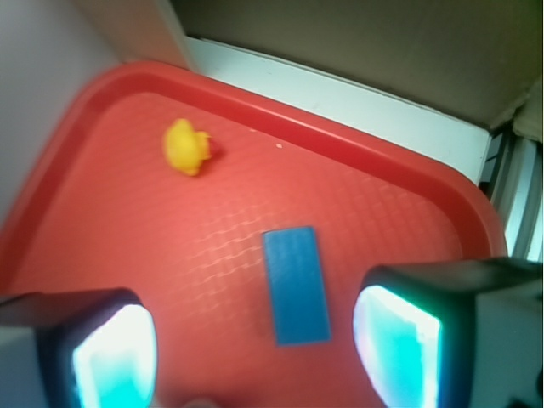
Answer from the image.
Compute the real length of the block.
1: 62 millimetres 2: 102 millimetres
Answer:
1
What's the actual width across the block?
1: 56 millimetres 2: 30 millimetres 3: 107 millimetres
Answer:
2
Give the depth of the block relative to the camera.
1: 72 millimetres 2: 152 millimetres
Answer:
2
